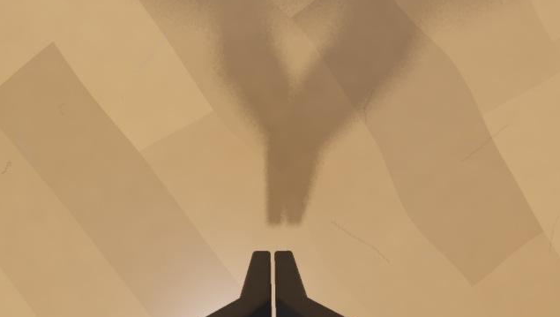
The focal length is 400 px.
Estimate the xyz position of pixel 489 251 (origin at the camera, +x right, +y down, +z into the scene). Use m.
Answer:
(0.067, 0.030, 0.135)

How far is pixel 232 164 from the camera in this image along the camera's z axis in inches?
5.01

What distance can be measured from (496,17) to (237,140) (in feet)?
0.277

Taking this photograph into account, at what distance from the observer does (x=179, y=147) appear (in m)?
0.126

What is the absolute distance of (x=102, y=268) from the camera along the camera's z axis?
13.3cm

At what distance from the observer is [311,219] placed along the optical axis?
13.2 centimetres

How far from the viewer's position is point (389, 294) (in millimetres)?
138

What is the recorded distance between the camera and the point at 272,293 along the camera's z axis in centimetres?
13.7

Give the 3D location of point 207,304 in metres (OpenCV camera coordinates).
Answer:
(-0.025, 0.049, 0.137)

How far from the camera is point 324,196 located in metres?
0.130

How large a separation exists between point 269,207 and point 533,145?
84mm

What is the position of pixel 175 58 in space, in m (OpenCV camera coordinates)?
(-0.032, -0.030, 0.120)

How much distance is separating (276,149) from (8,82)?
0.281ft

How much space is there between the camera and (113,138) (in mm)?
124

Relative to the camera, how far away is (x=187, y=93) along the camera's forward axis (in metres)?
0.122
